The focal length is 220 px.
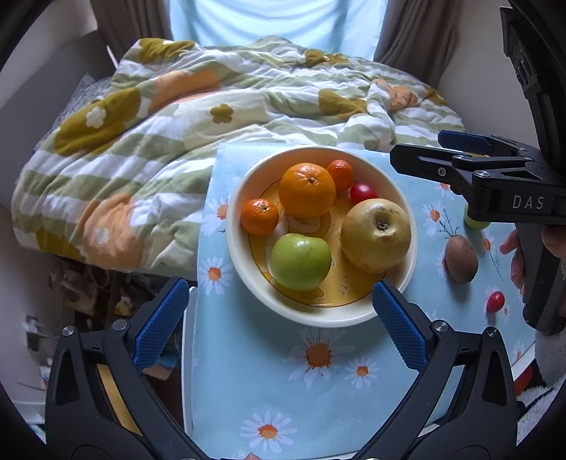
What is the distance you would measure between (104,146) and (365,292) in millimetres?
765

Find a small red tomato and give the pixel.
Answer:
[495, 301]

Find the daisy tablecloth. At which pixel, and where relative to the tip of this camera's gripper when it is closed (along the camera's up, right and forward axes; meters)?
(247, 381), offset (-0.122, -0.032, 0.030)

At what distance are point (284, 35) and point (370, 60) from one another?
0.619 meters

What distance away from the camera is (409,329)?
0.225ft

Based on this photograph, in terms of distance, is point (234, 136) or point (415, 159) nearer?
point (415, 159)

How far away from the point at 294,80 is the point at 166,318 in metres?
0.776

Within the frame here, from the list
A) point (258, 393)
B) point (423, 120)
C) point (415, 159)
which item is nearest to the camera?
point (415, 159)

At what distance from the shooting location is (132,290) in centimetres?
57.3

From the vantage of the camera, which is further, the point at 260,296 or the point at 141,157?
the point at 141,157

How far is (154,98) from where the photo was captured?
54.0 centimetres

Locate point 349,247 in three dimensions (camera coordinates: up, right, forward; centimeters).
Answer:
(-2.8, 6.2, 19.1)

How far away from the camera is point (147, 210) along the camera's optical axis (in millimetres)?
438

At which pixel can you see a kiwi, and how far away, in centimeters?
[461,261], 19.8 centimeters

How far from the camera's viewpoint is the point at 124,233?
1.381ft

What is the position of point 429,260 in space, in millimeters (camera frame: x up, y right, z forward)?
(-57, 189, 228)

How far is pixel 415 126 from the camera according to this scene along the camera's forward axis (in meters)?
0.675

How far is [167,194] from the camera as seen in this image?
437 mm

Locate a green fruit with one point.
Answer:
(475, 222)

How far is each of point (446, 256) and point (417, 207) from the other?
0.081 meters

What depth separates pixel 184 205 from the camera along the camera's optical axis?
42.4 centimetres
